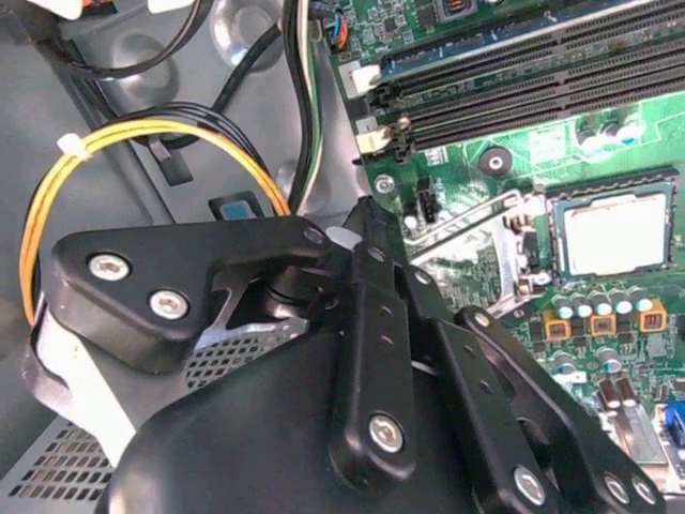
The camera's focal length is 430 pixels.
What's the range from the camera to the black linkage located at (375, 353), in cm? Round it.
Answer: 8 centimetres.
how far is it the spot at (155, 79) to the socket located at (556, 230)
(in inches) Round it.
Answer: Around 7 inches.
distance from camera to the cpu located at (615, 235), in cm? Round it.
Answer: It's about 16 centimetres away.
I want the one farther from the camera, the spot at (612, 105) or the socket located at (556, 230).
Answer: The socket located at (556, 230), I'd say.
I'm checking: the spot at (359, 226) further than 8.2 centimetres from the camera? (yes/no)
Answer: Yes
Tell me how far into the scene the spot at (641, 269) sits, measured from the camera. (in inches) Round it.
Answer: Around 7 inches.
